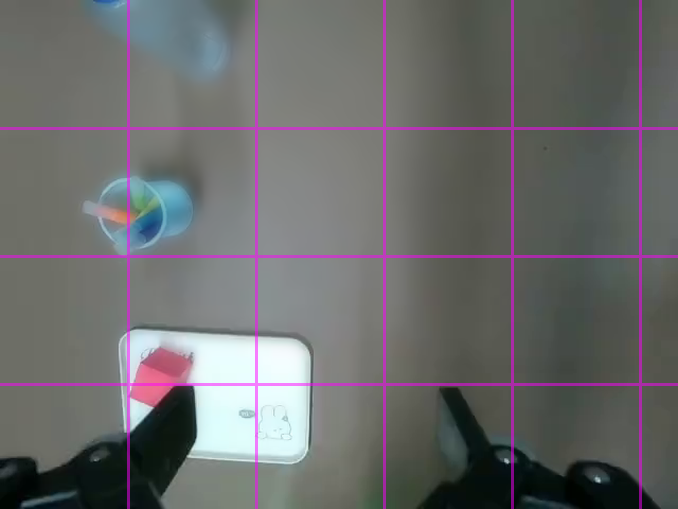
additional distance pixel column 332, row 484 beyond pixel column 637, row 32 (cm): 15
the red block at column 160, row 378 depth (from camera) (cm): 60
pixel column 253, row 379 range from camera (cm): 66
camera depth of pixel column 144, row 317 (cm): 65
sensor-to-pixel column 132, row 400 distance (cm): 68
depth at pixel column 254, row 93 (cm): 58
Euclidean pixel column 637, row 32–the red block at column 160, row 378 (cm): 82
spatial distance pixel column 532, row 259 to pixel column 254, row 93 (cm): 47
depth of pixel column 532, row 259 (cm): 61
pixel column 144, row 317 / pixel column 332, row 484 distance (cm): 42
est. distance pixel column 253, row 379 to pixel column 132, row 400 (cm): 21
